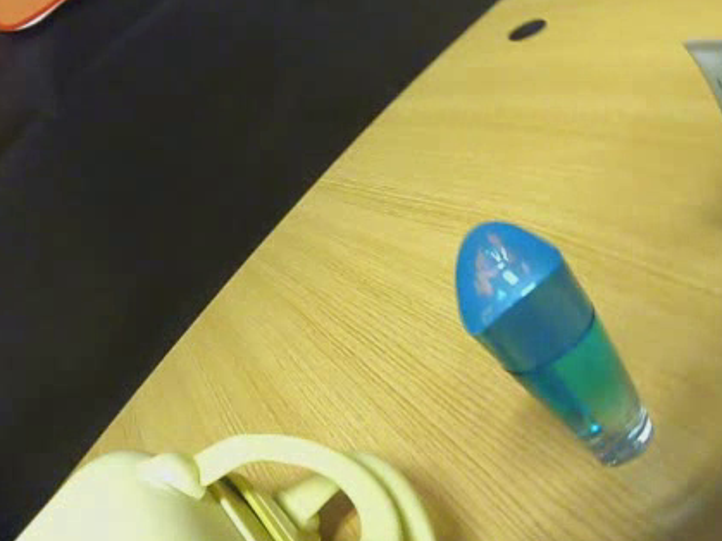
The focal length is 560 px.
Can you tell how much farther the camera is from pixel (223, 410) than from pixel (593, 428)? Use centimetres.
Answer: 27.0
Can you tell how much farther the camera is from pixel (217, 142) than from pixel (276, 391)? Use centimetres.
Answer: 14.7
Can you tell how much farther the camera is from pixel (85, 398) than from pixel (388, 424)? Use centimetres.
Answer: 24.3
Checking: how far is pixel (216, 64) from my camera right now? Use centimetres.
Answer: 55.7
